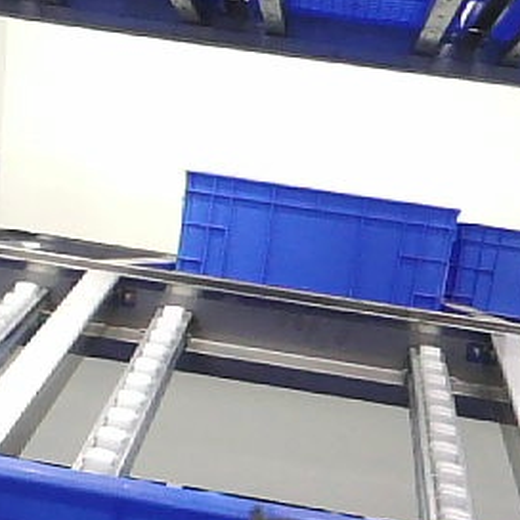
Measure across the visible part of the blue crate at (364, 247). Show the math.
Actual size ≈ 42.4 cm
Edge pixels: (183, 222), (448, 260)
Apparent size = √((448 − 183)² + (260 − 222)²) = 268 px
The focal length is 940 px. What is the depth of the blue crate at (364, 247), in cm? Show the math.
Distance from the camera = focal length × actual size ÷ apparent size = 940 × 42.4 ÷ 268 = 148.7 cm
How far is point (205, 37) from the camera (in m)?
2.054
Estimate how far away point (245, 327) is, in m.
1.134
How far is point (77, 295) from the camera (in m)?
1.052
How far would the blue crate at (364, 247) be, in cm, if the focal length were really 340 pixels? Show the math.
Distance from the camera = focal length × actual size ÷ apparent size = 340 × 42.4 ÷ 268 = 53.8 cm
